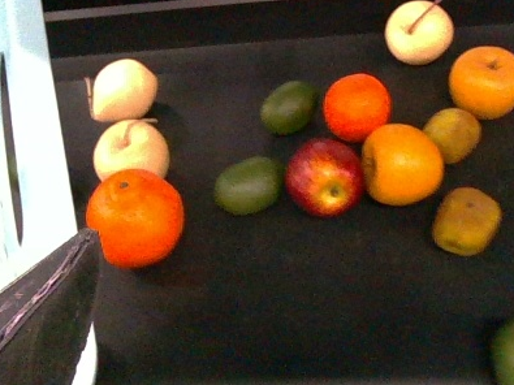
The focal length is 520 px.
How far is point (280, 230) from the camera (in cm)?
56.2
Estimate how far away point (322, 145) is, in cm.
55.9
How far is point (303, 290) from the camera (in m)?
0.514
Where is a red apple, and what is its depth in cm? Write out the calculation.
Pixel: (324, 176)
Opposite edges: (324, 138), (324, 216)
Apparent size = 216 − 138 = 78 px
Real size ≈ 8.4 cm
Depth = focal length × real size ÷ apparent size = 520 × 8.4 ÷ 78 = 56.0 cm
